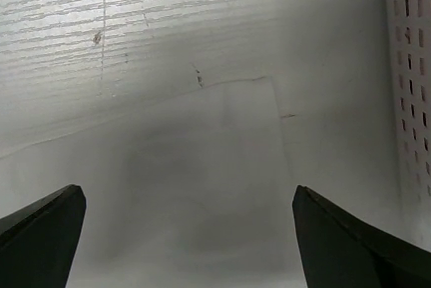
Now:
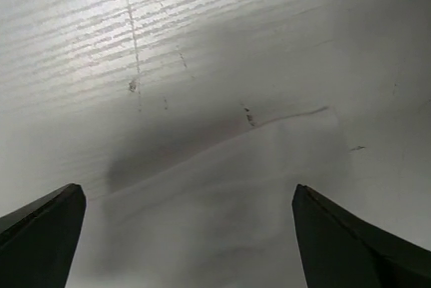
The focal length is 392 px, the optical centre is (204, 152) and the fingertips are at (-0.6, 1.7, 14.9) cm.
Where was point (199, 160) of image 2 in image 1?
[151, 113]
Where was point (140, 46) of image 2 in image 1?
[108, 2]
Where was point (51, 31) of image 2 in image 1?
out of view
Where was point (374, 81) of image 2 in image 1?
[306, 59]
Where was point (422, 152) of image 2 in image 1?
[340, 123]
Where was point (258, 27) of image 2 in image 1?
out of view
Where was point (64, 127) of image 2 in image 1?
[28, 68]
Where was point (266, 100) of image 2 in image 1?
[215, 65]
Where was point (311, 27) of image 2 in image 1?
[259, 6]
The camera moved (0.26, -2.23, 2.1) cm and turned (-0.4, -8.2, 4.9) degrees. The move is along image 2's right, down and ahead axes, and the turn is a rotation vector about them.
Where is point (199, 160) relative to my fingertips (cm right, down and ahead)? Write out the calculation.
In image 1: (151, 113)
Lens distortion: small
With the camera's turn undone = (151, 113) rotated by (0.4, 8.2, -4.9) degrees = (204, 113)
Parallax in y = 113 - 160 = -47 px
Pixels from centre = 113 - 152 = -39 px
Depth = (focal length × move down - pixels from centre × move ahead) / parallax = (392 × (-2.23) - (-39) × 2.1) / (-47) = (-874.16 - (-81.9)) / (-47) = -792.26 / (-47) = 16.9 cm
Right of the camera = (x - centre x) × depth / focal length = (199 - 204) × 16.9 / 392 = -0.2 cm
Down from the camera = (y - centre y) × depth / focal length = (160 - 152) × 16.9 / 392 = 0.3 cm
From the fingertips = (right, down, depth) - fingertips = (-0.2, 0.3, 16.9) - (-0.6, 1.7, 14.9) = (0.4, -1.4, 2.0) cm
Between the fingers? no
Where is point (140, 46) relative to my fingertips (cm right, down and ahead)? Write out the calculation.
In image 1: (108, 2)
Lens distortion: small
With the camera's turn undone = (108, 2) rotated by (0.4, 8.2, -4.9) degrees = (153, 9)
Parallax in y = 9 - 46 = -37 px
Pixels from centre = 9 - 152 = -143 px
Depth = (focal length × move down - pixels from centre × move ahead) / parallax = (392 × (-2.23) - (-143) × 2.1) / (-37) = (-874.16 - (-300.3)) / (-37) = -573.86 / (-37) = 15.5 cm
Right of the camera = (x - centre x) × depth / focal length = (140 - 204) × 15.5 / 392 = -2.5 cm
Down from the camera = (y - centre y) × depth / focal length = (46 - 152) × 15.5 / 392 = -4.2 cm
From the fingertips = (right, down, depth) - fingertips = (-2.5, -4.2, 15.5) - (-0.6, 1.7, 14.9) = (-1.9, -5.9, 0.6) cm
Between the fingers? no
